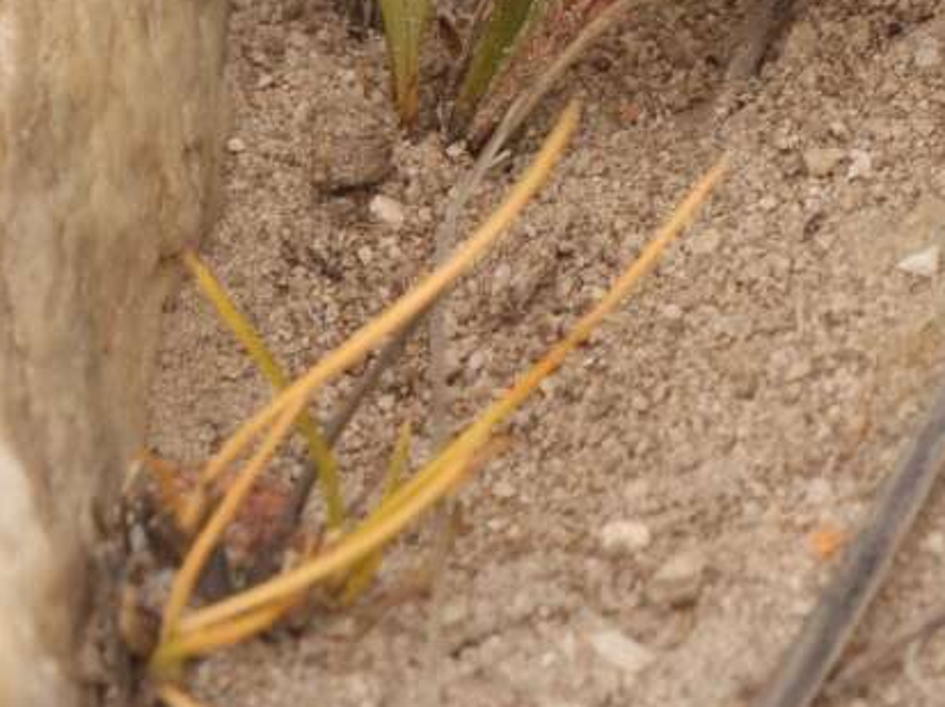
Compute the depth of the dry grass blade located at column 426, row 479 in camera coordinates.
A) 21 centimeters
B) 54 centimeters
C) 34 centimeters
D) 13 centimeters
A)

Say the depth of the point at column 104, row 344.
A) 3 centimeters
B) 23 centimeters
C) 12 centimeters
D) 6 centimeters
B)

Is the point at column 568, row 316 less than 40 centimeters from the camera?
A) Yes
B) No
A)

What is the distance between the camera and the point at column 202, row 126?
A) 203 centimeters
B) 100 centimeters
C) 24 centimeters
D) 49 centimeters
C)

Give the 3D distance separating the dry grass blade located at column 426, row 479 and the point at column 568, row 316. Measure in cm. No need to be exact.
3 centimeters.

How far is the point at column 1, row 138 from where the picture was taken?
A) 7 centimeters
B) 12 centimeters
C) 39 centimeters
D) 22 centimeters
D)

